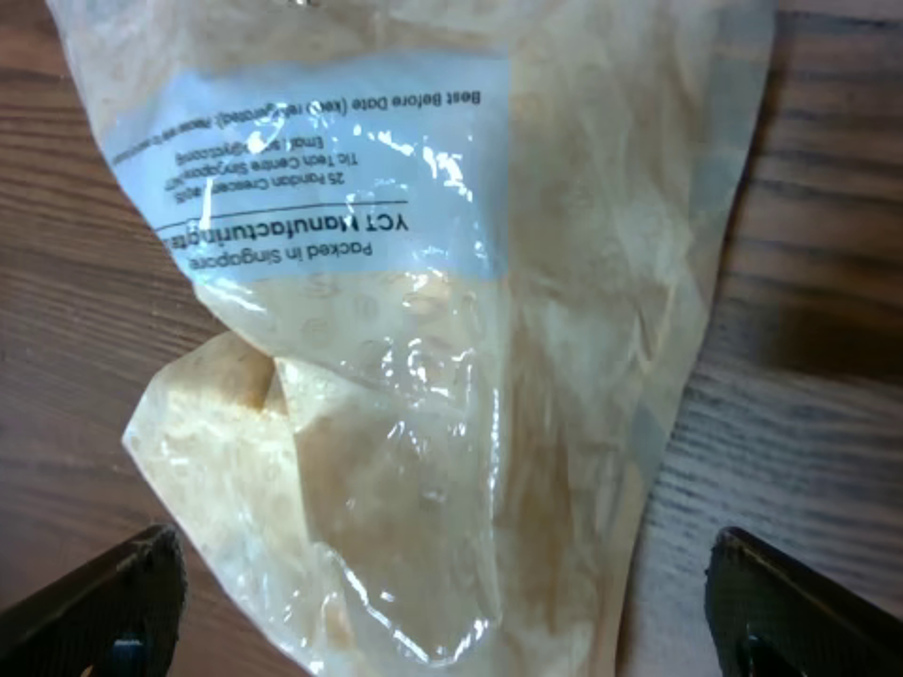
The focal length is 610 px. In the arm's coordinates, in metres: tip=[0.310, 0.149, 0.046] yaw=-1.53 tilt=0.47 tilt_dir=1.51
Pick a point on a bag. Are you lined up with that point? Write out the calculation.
Bag: pixel (429, 175)
Spot straight below the gripper: (479, 507)
Error right in the picture ≈ -0.009 m
Error up in the picture ≈ 0.056 m
Picture right, in the arm's axes = (cos(yaw), sin(yaw)) = (cos(-1.53), sin(-1.53)) = (0.041, -0.999)
Picture up, in the arm's axes = (-sin(yaw), cos(yaw)) = (0.999, 0.041)
Move = error right × picture right + error up × picture up = -0.009 × (0.041, -0.999) + 0.056 × (0.999, 0.041) = (0.056, 0.011) m
New position = tip + move = (0.310, 0.149) + (0.056, 0.011) = (0.366, 0.160) m
Length of the move = √(0.056² + 0.011²) = 0.057 m
Lined up (within 0.02 m)? 0.057 ≥ 0.02, so no
